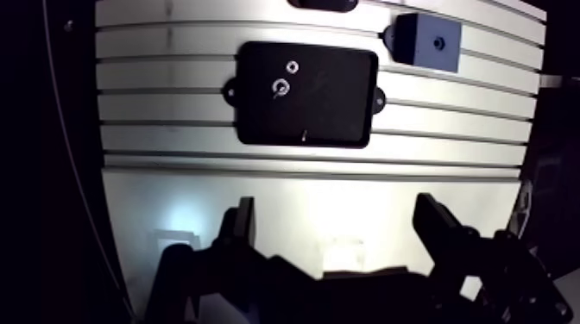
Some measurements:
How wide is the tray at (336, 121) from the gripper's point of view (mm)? approximately 149 millimeters
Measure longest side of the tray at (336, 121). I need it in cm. approximately 24.3 centimeters
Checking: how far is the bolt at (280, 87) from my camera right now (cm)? approximately 46.7 centimeters
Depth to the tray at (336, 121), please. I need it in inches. approximately 19.3 inches
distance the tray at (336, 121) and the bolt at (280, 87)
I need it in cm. approximately 9.8 centimeters
